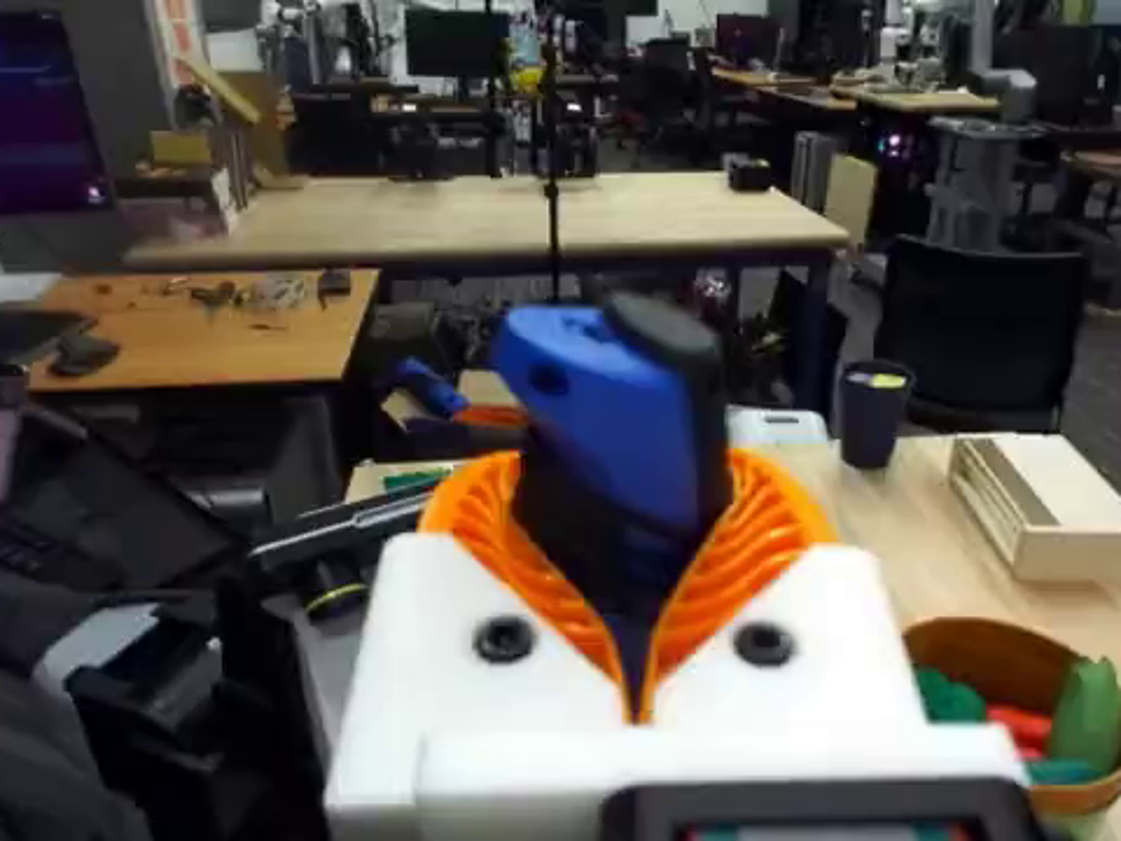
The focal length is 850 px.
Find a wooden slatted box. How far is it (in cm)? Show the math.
Pixel: (1052, 508)
Edge pixels: (972, 437), (1116, 587)
Apparent span = √((1116 - 972)² + (587 - 437)²) = 208 px
Actual span ≈ 19.9 cm
Depth = focal length · actual span / apparent span = 850 · 19.9 / 208 = 81.3 cm
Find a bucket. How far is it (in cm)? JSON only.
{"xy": [977, 655], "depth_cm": 56.6}
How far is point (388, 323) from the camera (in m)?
2.814
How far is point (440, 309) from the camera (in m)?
3.023
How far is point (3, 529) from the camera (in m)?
0.789
